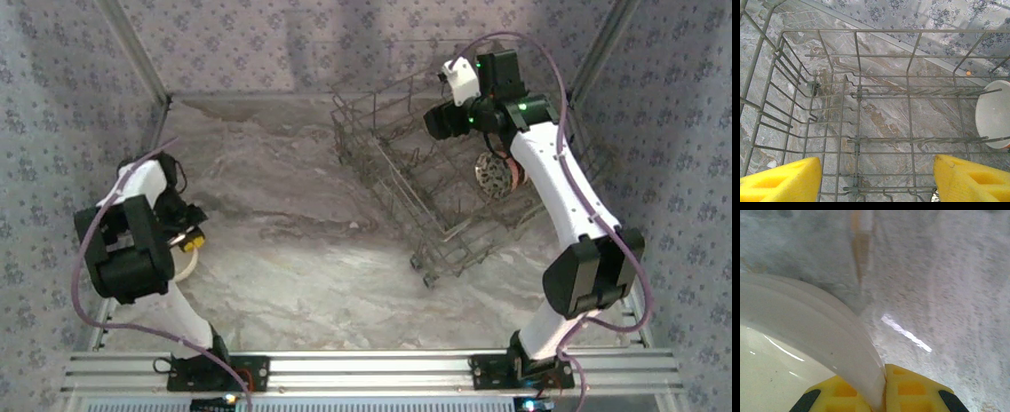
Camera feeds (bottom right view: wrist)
Calculate the distance from the surface at (933,362) to the white bowl at (803,332). Measure in centimeters. Digits only.
11.6

Tell me which of the surface at (942,353) and the white bowl at (803,332) sits nearer to the lens.
white bowl at (803,332)

am i right that the surface at (987,221) is further from camera than the surface at (923,307)
Write 1 for yes and 0 for no.
0

Checking: how far is the surface at (926,319) from my camera right now? Measure in centimeters. Digits only.
11.3

how far away is the surface at (885,288) from the camera in this shot
Measure in centimeters. Digits only.
10.2

